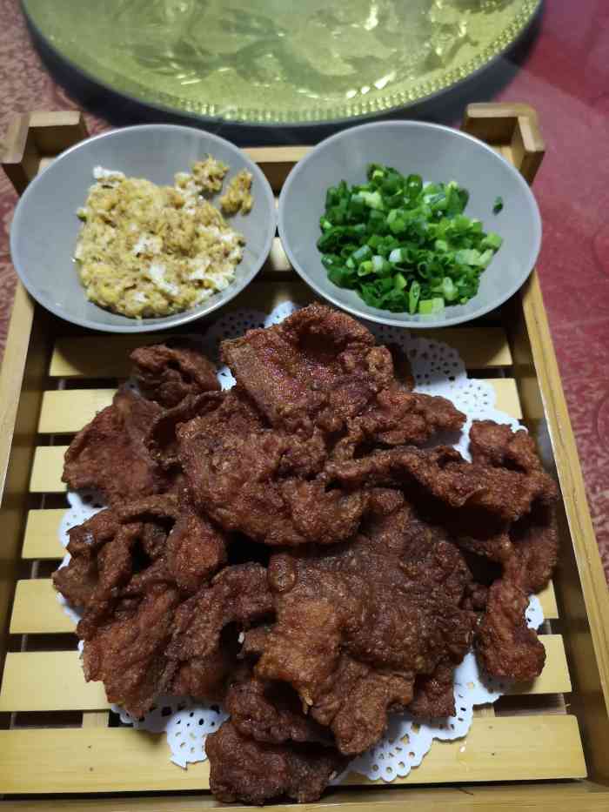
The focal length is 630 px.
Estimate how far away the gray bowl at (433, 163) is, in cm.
32.9
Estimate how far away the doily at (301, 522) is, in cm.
29.8
